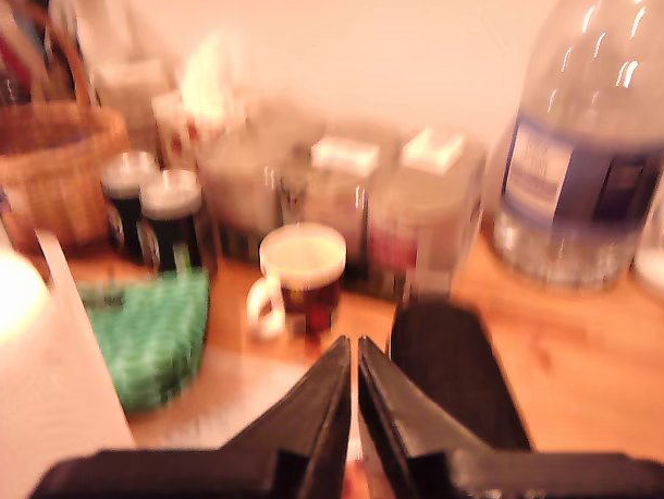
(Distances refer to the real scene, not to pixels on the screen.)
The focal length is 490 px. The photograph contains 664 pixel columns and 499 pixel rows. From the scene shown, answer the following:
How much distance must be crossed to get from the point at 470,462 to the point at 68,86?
2.585 ft

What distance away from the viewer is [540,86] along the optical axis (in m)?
0.490

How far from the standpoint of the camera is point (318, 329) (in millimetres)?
475

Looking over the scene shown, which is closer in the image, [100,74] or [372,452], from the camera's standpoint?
[372,452]

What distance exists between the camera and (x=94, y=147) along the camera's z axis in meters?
0.559

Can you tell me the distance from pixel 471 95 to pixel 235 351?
1.314ft

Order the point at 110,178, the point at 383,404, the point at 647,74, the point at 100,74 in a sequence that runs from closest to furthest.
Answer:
the point at 383,404, the point at 647,74, the point at 110,178, the point at 100,74

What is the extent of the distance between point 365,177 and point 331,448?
1.410ft

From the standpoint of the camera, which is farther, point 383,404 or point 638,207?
point 638,207

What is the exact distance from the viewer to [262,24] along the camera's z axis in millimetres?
644

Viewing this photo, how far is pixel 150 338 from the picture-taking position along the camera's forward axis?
416 millimetres

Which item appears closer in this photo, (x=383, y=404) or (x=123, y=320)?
(x=383, y=404)

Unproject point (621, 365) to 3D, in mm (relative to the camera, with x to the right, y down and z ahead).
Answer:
(267, 107, 451)

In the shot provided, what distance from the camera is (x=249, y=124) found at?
2.036ft

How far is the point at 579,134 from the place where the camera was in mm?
447

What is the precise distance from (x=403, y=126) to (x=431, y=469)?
613 millimetres

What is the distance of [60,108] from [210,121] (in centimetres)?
21.6

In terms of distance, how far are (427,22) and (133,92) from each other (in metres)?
0.391

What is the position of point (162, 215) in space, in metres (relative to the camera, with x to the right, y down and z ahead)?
(-0.164, -0.033, 0.485)

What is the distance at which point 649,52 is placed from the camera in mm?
414

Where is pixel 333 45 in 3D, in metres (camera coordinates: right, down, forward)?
(0.002, -0.257, 0.622)

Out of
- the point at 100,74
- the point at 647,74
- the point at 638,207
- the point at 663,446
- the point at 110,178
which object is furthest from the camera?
the point at 100,74

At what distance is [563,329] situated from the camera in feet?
1.606
